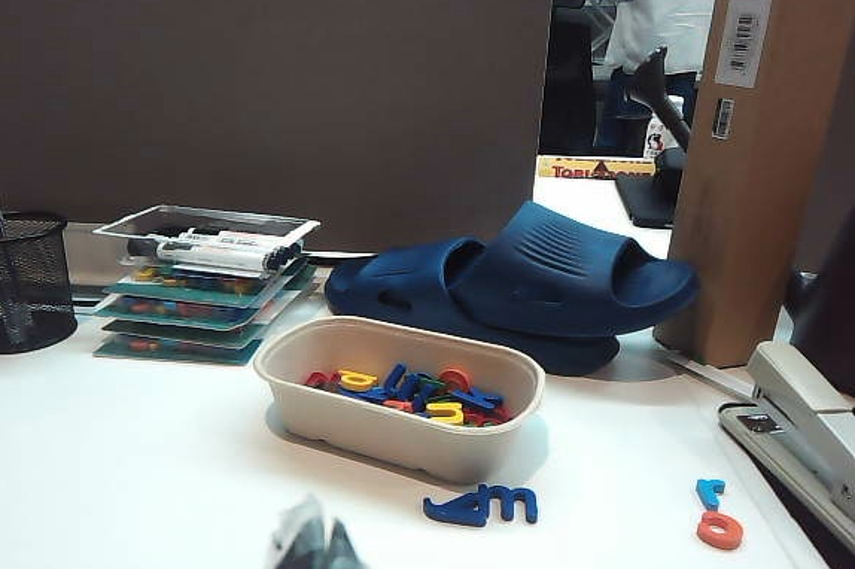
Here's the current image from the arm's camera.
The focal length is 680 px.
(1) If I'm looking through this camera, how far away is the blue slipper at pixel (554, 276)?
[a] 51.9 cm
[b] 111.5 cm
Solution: [a] 51.9 cm
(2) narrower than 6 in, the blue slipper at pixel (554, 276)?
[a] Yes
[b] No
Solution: [a] Yes
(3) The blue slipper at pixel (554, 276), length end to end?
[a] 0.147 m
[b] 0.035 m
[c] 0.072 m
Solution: [a] 0.147 m
